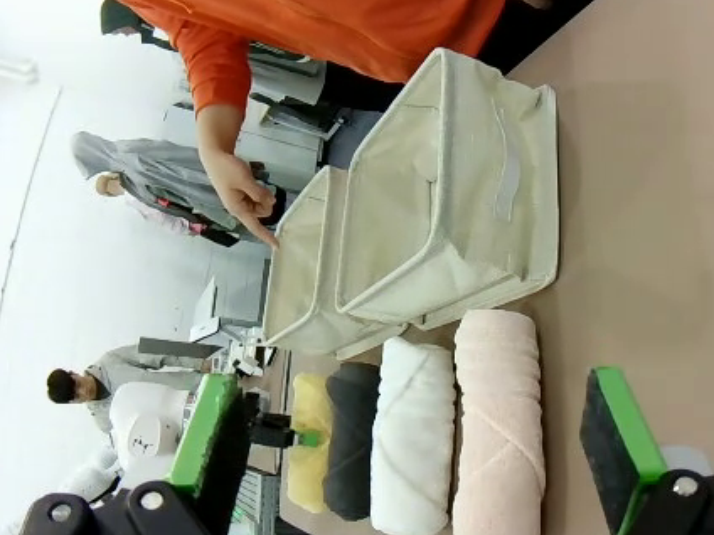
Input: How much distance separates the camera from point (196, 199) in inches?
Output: 121.9 inches or so.
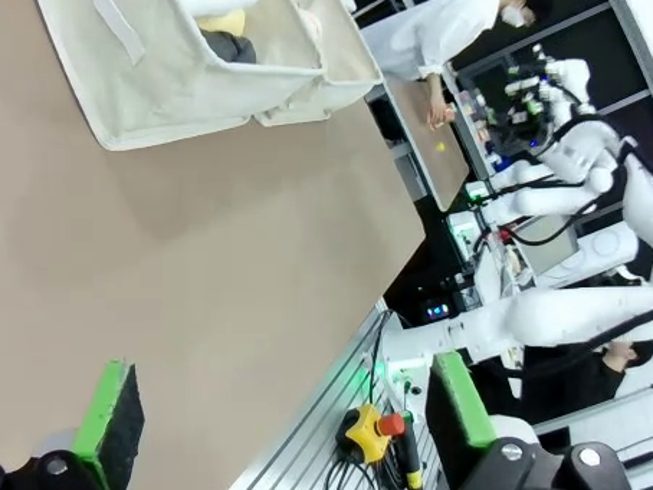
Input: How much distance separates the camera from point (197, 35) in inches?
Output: 14.3 inches or so.
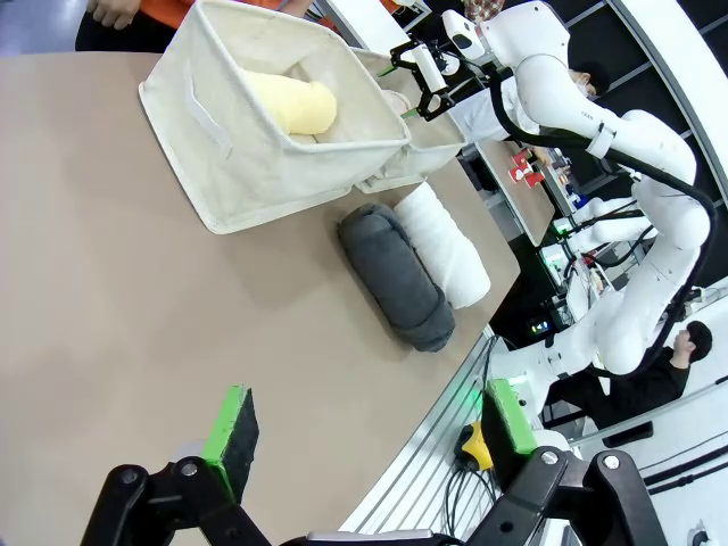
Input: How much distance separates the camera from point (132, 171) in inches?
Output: 14.0 inches or so.
